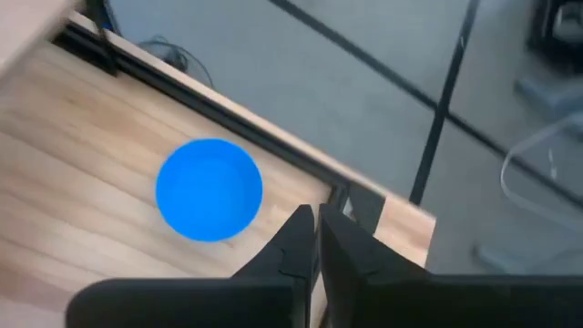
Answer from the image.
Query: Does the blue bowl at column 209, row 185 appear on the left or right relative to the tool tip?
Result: Left.
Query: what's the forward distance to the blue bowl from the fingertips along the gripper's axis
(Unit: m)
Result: 0.245 metres.
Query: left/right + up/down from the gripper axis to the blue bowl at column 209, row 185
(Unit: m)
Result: Left by 0.111 metres, then down by 0.098 metres.
